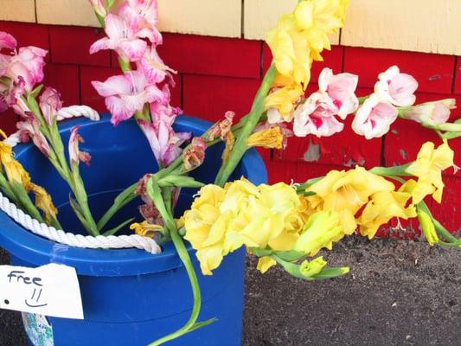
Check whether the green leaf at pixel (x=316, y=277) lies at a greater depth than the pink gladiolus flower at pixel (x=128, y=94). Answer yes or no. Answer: no
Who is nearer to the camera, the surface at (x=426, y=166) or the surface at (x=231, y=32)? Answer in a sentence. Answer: Of the surface at (x=426, y=166) and the surface at (x=231, y=32), nearest the camera position is the surface at (x=426, y=166).
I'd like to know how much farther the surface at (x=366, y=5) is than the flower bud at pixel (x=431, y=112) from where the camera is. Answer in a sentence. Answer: Subtracting the depth of the flower bud at pixel (x=431, y=112) from that of the surface at (x=366, y=5) gives 0.35 meters.
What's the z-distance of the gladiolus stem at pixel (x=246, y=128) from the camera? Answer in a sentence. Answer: From the lens, the gladiolus stem at pixel (x=246, y=128) is about 1.77 meters away.
